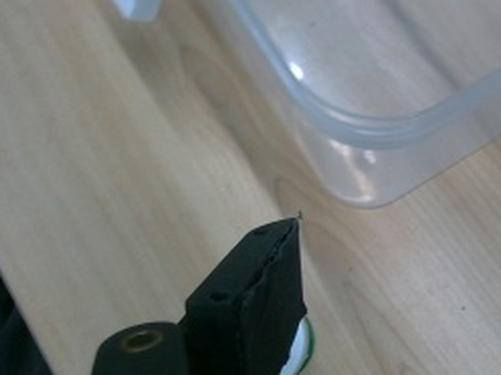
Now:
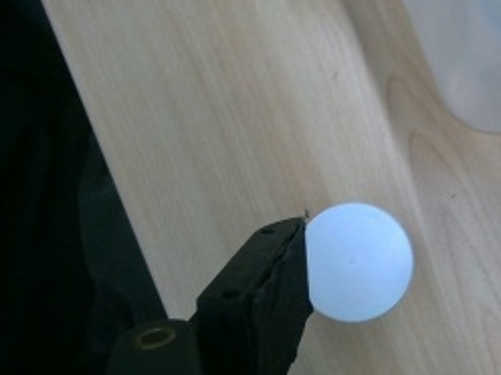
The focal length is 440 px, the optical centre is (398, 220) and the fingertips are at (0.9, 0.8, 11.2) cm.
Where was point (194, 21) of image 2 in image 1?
[95, 165]
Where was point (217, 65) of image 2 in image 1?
[120, 199]
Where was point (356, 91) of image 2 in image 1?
[248, 196]
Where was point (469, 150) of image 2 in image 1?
[357, 226]
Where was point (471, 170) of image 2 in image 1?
[362, 242]
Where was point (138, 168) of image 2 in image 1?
[50, 305]
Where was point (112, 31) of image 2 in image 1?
[17, 187]
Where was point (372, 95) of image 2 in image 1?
[263, 197]
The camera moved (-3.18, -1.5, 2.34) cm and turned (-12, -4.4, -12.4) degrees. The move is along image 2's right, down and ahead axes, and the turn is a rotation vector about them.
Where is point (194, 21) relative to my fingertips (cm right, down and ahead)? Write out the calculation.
Match in image 1: (95, 165)
Lens distortion: small
With the camera's turn undone = (95, 165) rotated by (12, 4.4, 12.4) degrees = (154, 10)
Parallax in x = 154 - 194 = -40 px
Pixels from centre = 154 - 398 = -244 px
Depth = (focal length * move right - pixels from centre * move ahead) / parallax = (440 * (-3.18) - (-244) * 2.34) / (-40) = (-1399.2 - (-570.96)) / (-40) = -828.24 / (-40) = 20.7 cm
Right of the camera: about -9.7 cm
Down from the camera: about -9.5 cm
From the fingertips = (right, down, depth) - fingertips = (-9.7, -9.5, 20.7) - (0.9, 0.8, 11.2) = (-10.6, -10.3, 9.5) cm
If I closed now, would that point be between the fingertips? no
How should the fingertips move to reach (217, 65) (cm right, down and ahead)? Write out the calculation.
Match in image 1: (120, 199)
Lens distortion: small
With the camera's turn undone = (120, 199) rotated by (12, 4.4, 12.4) degrees = (174, 51)
Parallax in x = 174 - 217 = -43 px
Pixels from centre = 174 - 398 = -224 px
Depth = (focal length * move right - pixels from centre * move ahead) / parallax = (440 * (-3.18) - (-224) * 2.34) / (-43) = (-1399.2 - (-524.16)) / (-43) = -875.04 / (-43) = 20.3 cm
Right of the camera: about -8.5 cm
Down from the camera: about -7.3 cm
From the fingertips = (right, down, depth) - fingertips = (-8.5, -7.3, 20.3) - (0.9, 0.8, 11.2) = (-9.4, -8.1, 9.1) cm
If I closed now, would that point be between the fingertips? no
